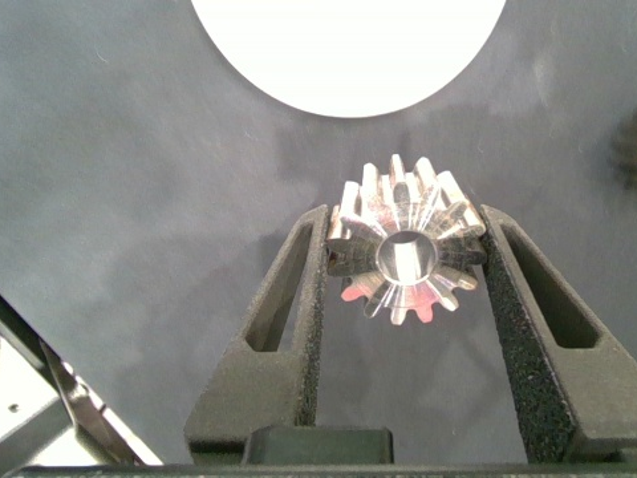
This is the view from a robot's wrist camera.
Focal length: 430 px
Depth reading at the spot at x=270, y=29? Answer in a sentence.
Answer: The camera sees the spot at x=270, y=29 at a depth of 18.2 cm.
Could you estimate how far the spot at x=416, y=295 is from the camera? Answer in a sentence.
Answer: The distance between the lens and the spot at x=416, y=295 is 11.2 cm.
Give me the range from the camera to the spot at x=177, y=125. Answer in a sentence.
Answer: From the viewpoint of this photo, the spot at x=177, y=125 is 20.7 cm away.
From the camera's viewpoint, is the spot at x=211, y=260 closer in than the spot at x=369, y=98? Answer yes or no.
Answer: no
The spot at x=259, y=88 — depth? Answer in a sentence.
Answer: The spot at x=259, y=88 has a depth from the camera of 19.8 cm.
